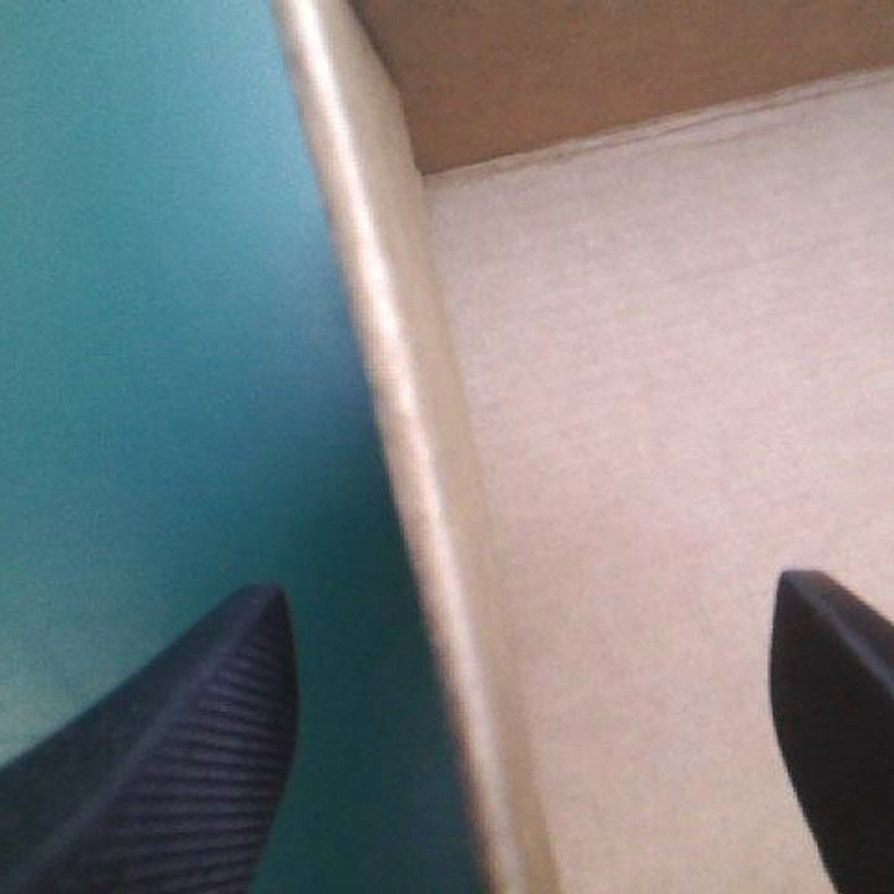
The box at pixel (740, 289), left of the hand or right of it? Right!
Where along the depth axis is the box, counting from the camera, in millimetres? It's 186 millimeters away.
